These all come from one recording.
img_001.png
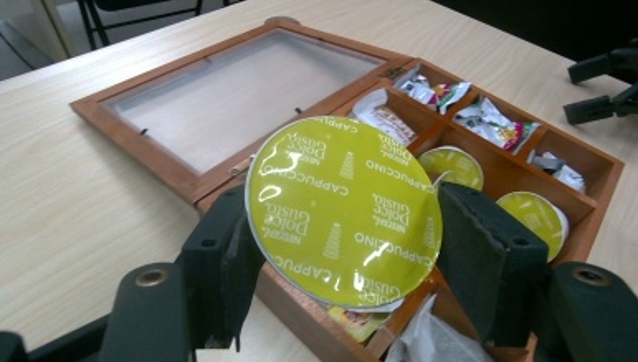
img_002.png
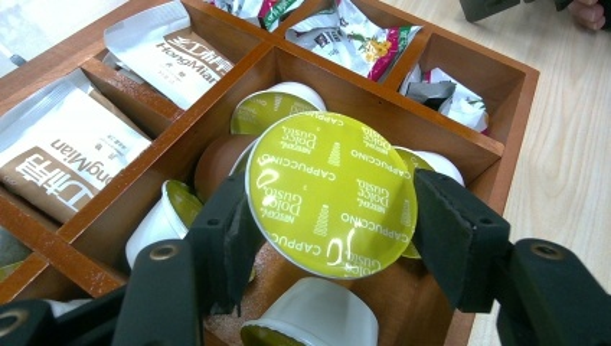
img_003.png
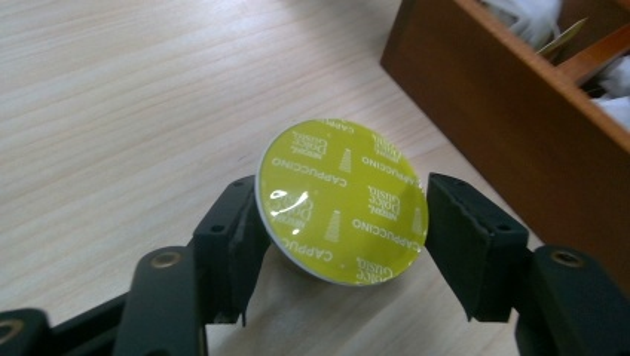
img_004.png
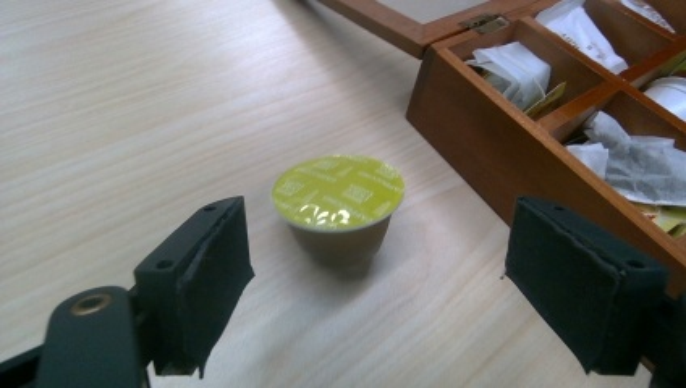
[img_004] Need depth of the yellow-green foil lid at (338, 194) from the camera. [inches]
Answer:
The camera is separated from the yellow-green foil lid at (338, 194) by 5.4 in.
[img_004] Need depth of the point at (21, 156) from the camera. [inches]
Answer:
The camera sees the point at (21, 156) at a depth of 6.9 in.
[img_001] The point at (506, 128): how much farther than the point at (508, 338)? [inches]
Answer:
Subtracting the depth of the point at (508, 338) from that of the point at (506, 128) gives 9.2 in.
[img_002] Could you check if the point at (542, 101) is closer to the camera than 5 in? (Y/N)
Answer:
N.
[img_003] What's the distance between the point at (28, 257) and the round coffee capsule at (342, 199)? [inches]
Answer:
The point at (28, 257) and the round coffee capsule at (342, 199) sit about 4.3 in from each other.
